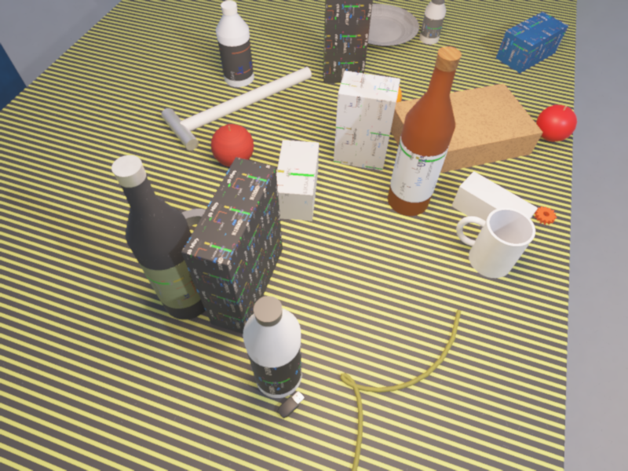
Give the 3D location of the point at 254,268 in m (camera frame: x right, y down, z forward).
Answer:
(-0.082, 0.045, 0.640)

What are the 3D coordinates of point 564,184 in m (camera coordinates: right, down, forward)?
(0.474, -0.096, 0.872)

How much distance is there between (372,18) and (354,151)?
1.686ft

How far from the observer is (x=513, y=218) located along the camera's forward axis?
72.6 centimetres

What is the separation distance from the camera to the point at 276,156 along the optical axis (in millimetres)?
905

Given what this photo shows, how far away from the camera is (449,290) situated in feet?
2.434

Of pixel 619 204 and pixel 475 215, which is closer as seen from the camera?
pixel 475 215

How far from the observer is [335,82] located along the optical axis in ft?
3.396

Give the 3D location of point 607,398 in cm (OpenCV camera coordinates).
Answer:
(89.3, 49.6, 140.5)

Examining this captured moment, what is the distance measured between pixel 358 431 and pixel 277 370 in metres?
0.157

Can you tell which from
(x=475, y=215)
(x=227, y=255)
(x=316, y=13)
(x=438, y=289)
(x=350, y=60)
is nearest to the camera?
(x=227, y=255)

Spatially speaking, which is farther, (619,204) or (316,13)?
(619,204)

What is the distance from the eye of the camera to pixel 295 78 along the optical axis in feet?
3.317

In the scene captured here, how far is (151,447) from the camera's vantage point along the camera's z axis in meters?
0.605

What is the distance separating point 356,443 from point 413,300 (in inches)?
9.25

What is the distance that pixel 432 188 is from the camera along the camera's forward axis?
777 millimetres

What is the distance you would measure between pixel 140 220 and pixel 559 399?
0.608 meters

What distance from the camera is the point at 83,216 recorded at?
32.18 inches

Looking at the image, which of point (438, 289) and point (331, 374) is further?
point (438, 289)

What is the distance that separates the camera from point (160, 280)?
60.6 centimetres

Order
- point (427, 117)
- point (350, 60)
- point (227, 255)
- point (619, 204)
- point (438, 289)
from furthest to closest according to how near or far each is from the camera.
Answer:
point (619, 204), point (350, 60), point (438, 289), point (427, 117), point (227, 255)

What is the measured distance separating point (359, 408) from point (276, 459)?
0.415 feet

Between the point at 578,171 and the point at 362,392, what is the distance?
68.07 inches
